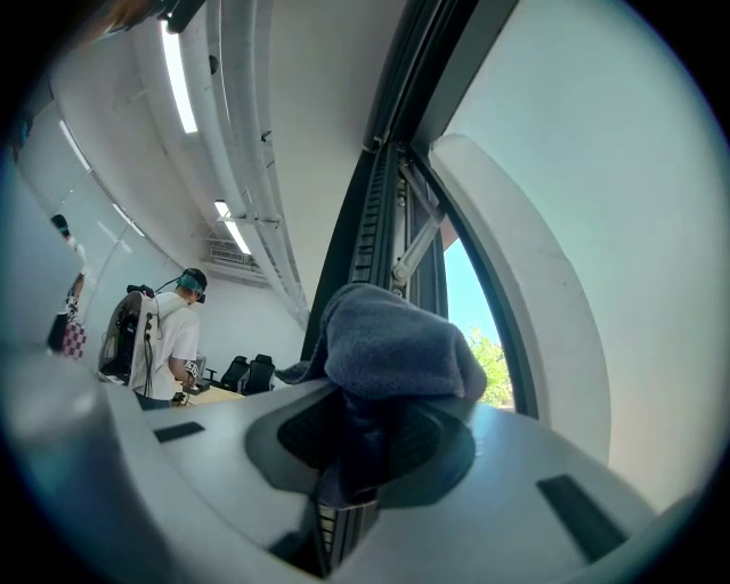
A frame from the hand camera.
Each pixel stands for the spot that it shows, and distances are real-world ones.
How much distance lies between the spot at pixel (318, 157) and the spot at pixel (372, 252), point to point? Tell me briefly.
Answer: Roughly 16.8 inches in a straight line.
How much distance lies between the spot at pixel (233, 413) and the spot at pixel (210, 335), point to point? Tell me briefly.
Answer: Roughly 172.5 inches in a straight line.
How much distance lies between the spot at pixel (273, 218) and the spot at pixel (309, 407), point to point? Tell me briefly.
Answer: Roughly 43.4 inches in a straight line.
